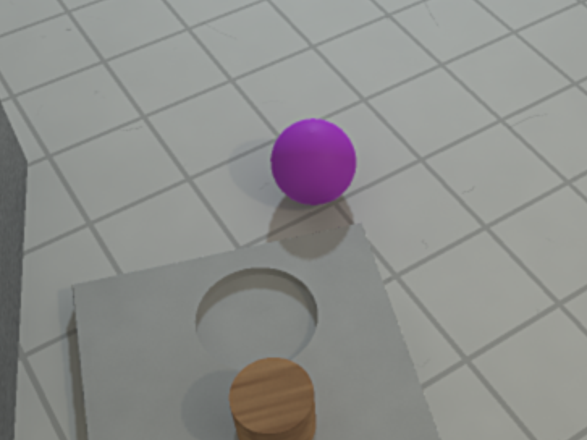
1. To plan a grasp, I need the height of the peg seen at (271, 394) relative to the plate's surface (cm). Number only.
2.5
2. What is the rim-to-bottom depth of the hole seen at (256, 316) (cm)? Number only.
0.5
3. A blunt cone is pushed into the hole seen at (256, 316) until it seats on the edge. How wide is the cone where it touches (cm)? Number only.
5.1
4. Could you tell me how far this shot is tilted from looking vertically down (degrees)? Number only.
39
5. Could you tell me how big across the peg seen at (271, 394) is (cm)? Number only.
3.0
